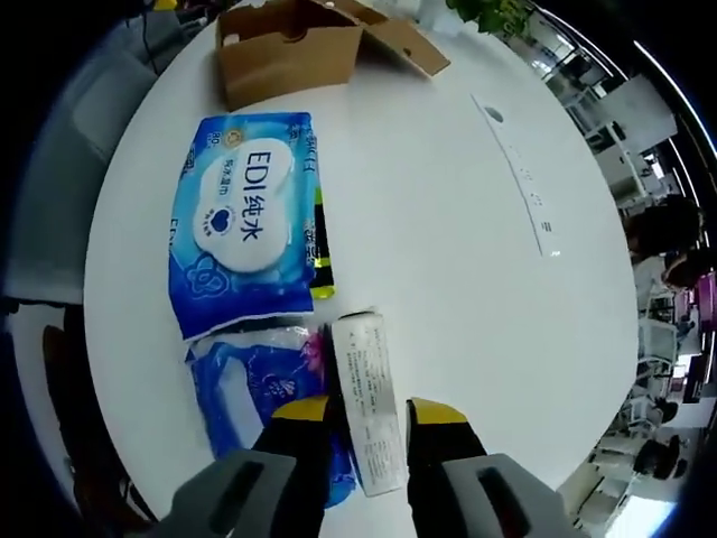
Euclidean pixel (465, 365)–the round white table at (449, 224)	134 mm
foreground pick, the small white carton at (366, 398) vs the round white table at (449, 224)	the small white carton
the blue soft pack at (249, 224)/pixel (346, 312) farther from lens	pixel (346, 312)
straight-line distance pixel (318, 212) to the small white carton at (366, 398)	143 mm
camera depth of pixel (198, 239)	129 mm
deeper object, pixel (559, 256) vs pixel (251, 103)	pixel (559, 256)
pixel (318, 212) camera range	183 mm
